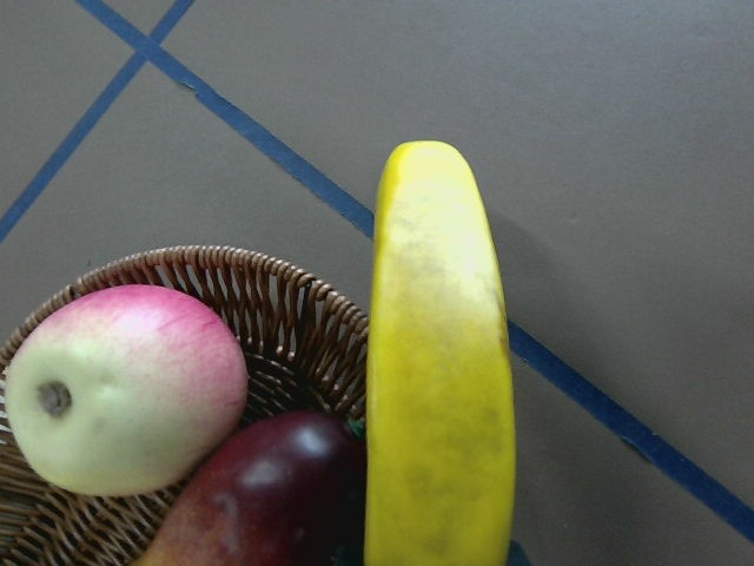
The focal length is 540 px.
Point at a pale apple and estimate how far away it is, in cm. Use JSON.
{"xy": [126, 383], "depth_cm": 18.1}
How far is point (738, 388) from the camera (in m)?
0.217
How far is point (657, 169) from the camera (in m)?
0.238
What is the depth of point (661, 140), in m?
0.240
